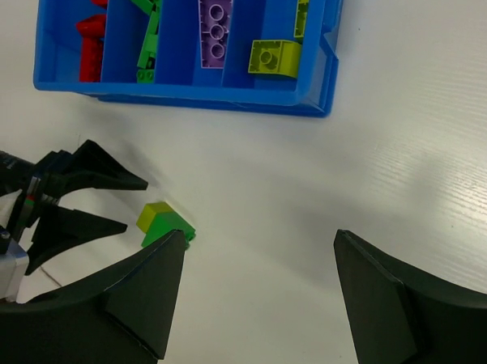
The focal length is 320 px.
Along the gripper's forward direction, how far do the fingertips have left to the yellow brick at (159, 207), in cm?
Approximately 15.3 cm

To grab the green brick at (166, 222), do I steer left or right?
Left

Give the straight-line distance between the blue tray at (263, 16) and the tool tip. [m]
Approximately 0.260 m

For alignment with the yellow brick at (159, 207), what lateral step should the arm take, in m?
Left 0.121 m

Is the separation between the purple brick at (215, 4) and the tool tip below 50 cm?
Yep

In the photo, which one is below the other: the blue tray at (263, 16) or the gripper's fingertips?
The gripper's fingertips

